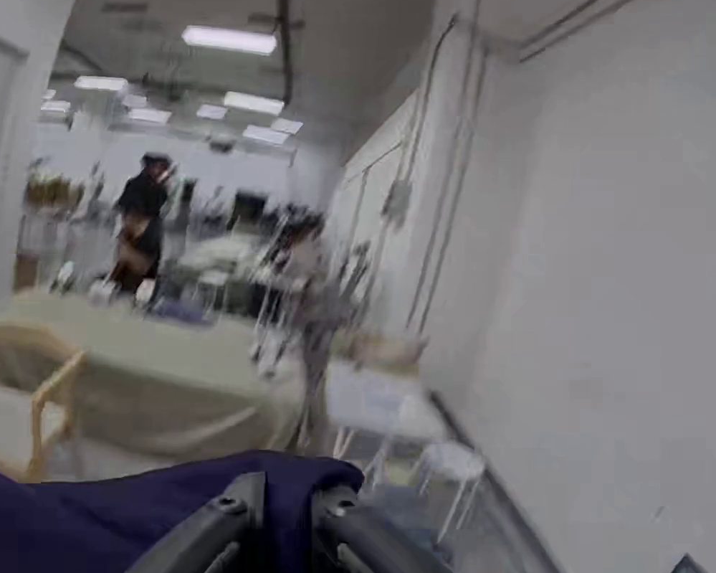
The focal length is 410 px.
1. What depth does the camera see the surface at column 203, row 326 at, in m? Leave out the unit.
2.6
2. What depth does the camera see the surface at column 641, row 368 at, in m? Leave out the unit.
1.5
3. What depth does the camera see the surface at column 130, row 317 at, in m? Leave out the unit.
2.4
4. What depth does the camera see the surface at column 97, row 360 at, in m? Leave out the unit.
1.7
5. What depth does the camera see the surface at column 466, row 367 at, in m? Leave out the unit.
3.2
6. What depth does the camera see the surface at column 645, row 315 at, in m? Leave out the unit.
1.6
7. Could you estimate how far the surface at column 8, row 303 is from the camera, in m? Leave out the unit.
1.9
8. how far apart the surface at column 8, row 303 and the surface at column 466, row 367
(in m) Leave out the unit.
3.3
